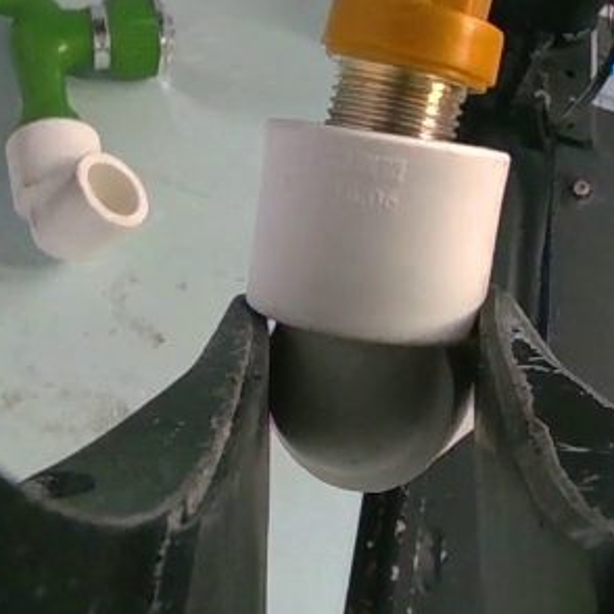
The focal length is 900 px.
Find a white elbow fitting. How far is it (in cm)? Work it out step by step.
Pixel: (76, 186)
Endpoints: (21, 216), (108, 155)
Size in pixels = sqrt((108 - 21)**2 + (216 - 155)**2) = 106 px
Real size ~ 4.0 cm
Depth = focal length * real size / size in pixels = 900 * 4.0 / 106 = 34.0 cm
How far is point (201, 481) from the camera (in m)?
0.08
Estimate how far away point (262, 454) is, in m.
0.08
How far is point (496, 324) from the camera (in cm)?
12.3
